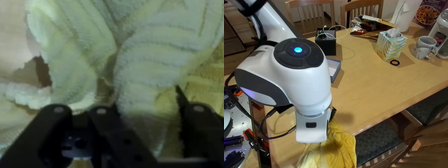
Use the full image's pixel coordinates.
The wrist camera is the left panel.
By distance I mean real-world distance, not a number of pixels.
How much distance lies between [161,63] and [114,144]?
5.2 cm

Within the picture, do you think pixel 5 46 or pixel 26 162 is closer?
pixel 26 162

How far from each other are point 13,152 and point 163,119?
0.209 ft

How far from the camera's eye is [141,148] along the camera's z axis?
0.093 m

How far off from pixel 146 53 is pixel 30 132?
0.063 m

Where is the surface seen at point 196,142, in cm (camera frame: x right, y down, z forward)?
(3.2, 2.2, 10.9)

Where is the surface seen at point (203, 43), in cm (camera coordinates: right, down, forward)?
(4.3, -1.9, 13.4)

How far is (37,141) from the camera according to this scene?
10.1 cm

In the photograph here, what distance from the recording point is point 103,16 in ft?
0.475

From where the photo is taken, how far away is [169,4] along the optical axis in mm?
138

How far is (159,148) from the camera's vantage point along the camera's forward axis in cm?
12.5

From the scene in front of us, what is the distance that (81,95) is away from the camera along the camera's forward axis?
0.151 metres

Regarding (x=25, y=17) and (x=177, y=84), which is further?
(x=25, y=17)

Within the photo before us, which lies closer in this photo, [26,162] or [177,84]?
[26,162]

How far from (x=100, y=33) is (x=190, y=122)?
64mm

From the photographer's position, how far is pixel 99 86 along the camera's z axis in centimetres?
15.2

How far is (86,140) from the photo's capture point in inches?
4.77

